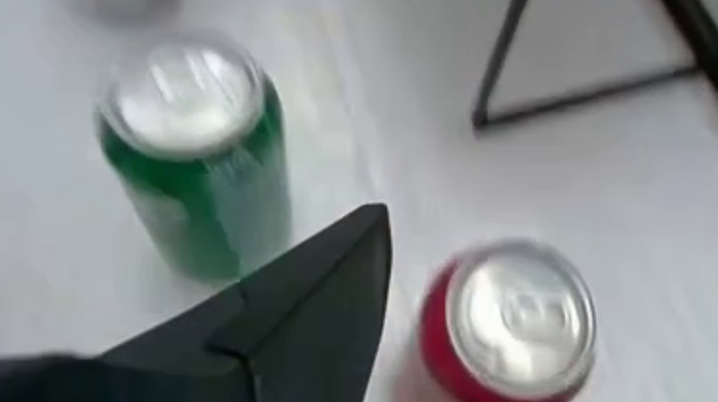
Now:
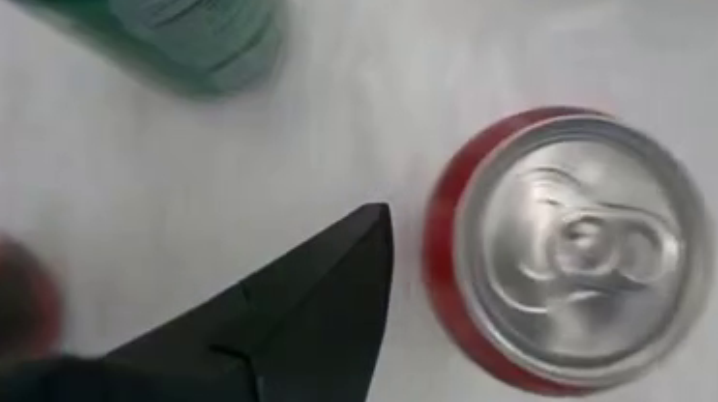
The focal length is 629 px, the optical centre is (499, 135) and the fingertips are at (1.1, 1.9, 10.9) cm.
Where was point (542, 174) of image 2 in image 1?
[492, 274]
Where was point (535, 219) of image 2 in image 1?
[491, 299]
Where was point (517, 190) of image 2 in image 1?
[478, 284]
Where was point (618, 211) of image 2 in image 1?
[539, 294]
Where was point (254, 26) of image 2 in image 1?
[276, 219]
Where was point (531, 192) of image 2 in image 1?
[487, 285]
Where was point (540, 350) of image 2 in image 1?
[505, 379]
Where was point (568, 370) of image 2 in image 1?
[522, 389]
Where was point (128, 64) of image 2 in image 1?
[179, 252]
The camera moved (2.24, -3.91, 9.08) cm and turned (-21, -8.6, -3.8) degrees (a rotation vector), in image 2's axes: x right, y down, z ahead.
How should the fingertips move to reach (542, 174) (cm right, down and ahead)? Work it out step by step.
Same point in image 1: (492, 274)
Lens distortion: small
Corrected for the turn = (492, 274) rotated by (21, 8.6, 3.8) degrees = (586, 43)
Disparity in y = 43 − 174 = -131 px
Pixels from centre = 43 − 135 = -92 px
Depth = (focal length × move down − pixels from centre × move ahead) / disparity = (629 × (-3.91) − (-92) × 9.08) / (-131) = (-2459.39 − (-835.36)) / (-131) = -1624.03 / (-131) = 12.4 cm
Right of the camera = (x − centre x) × depth / focal length = (542 − 499) × 12.4 / 629 = 0.8 cm
Down from the camera = (y − centre y) × depth / focal length = (174 − 135) × 12.4 / 629 = 0.8 cm
Offset = (right, down, depth) − fingertips = (0.8, 0.8, 12.4) − (1.1, 1.9, 10.9) = (-0.3, -1.1, 1.5) cm
Between the fingers? no
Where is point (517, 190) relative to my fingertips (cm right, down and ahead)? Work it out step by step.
Same point in image 1: (478, 284)
Lens distortion: small
Corrected for the turn = (478, 284) rotated by (21, 8.6, 3.8) degrees = (571, 52)
Disparity in y = 52 − 190 = -138 px
Pixels from centre = 52 − 135 = -83 px
Depth = (focal length × move down − pixels from centre × move ahead) / disparity = (629 × (-3.91) − (-83) × 9.08) / (-138) = (-2459.39 − (-753.64)) / (-138) = -1705.75 / (-138) = 12.4 cm
Right of the camera = (x − centre x) × depth / focal length = (517 − 499) × 12.4 / 629 = 0.4 cm
Down from the camera = (y − centre y) × depth / focal length = (190 − 135) × 12.4 / 629 = 1.1 cm
Offset = (right, down, depth) − fingertips = (0.4, 1.1, 12.4) − (1.1, 1.9, 10.9) = (-0.7, -0.8, 1.5) cm
Between the fingers? no
